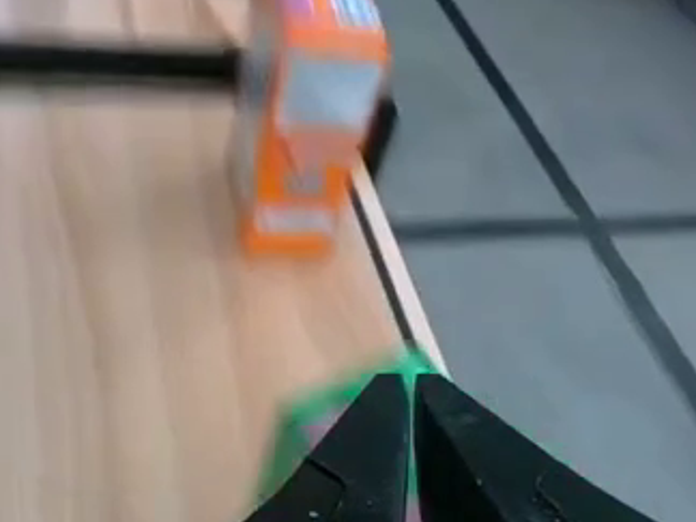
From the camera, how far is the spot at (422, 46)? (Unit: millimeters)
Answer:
Around 2244 millimetres.
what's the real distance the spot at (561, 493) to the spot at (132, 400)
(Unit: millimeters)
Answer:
Around 234 millimetres.
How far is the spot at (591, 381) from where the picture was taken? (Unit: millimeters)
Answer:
Around 1456 millimetres.
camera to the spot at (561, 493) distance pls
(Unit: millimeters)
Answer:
Around 68 millimetres.
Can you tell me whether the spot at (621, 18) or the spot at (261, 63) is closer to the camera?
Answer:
The spot at (261, 63).
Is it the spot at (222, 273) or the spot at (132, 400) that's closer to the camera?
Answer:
The spot at (132, 400).
